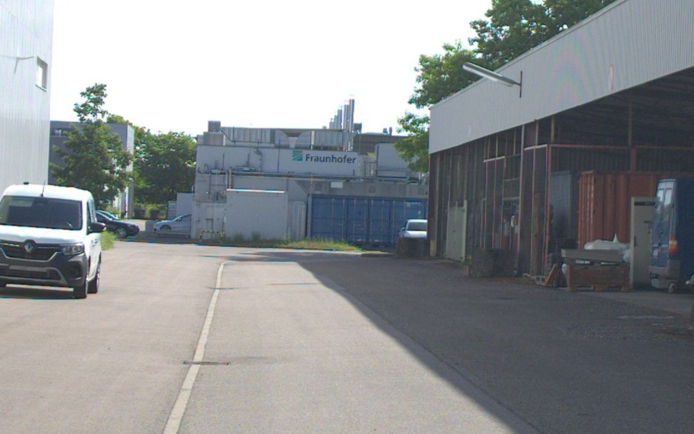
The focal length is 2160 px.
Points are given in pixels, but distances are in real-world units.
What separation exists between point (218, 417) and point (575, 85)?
33.6m

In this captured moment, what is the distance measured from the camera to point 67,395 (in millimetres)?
17256

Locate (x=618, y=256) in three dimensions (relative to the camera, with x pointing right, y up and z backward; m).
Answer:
(5.56, -0.82, -44.29)

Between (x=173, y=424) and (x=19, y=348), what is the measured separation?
7.29 meters

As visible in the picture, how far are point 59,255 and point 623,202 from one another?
1779cm

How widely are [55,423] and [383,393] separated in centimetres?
447

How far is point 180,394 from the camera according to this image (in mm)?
18179

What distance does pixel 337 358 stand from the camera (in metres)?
23.2

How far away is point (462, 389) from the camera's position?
1904 cm

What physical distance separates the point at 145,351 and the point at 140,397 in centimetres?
596

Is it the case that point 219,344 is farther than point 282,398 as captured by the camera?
Yes

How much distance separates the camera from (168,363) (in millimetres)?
22088

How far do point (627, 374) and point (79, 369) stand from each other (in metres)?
5.22

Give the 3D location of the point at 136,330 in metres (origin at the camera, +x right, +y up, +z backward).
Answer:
(-2.66, -1.43, -27.20)

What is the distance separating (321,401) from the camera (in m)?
17.8

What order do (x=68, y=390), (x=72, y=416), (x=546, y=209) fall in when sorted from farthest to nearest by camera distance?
(x=546, y=209), (x=68, y=390), (x=72, y=416)

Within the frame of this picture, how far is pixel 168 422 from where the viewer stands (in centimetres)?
1574

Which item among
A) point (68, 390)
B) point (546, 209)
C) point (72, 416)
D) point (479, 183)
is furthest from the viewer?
point (479, 183)

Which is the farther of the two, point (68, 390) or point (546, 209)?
point (546, 209)

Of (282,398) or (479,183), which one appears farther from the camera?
(479,183)

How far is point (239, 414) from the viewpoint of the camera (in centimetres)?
1645

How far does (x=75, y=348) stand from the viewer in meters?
23.2

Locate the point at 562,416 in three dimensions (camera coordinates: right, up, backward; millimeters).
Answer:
(1655, -1516, -16553)
